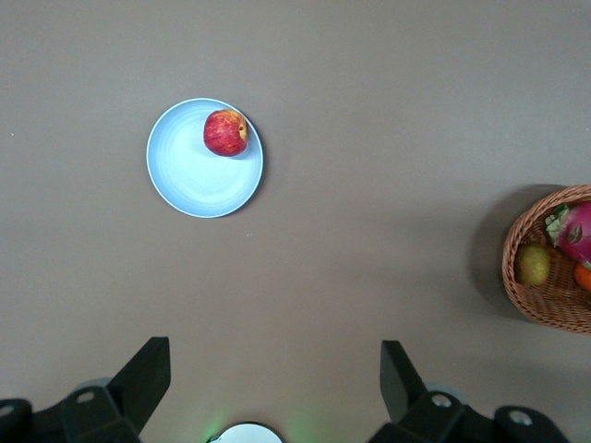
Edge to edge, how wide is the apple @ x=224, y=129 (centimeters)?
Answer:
Close to 6.7 cm.
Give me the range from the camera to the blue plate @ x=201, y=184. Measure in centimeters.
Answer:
63.2 cm.
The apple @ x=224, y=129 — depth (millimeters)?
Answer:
The depth is 544 mm.
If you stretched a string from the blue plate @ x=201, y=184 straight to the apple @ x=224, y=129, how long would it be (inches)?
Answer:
~5.1 in
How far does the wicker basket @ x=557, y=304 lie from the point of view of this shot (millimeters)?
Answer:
The depth is 632 mm.
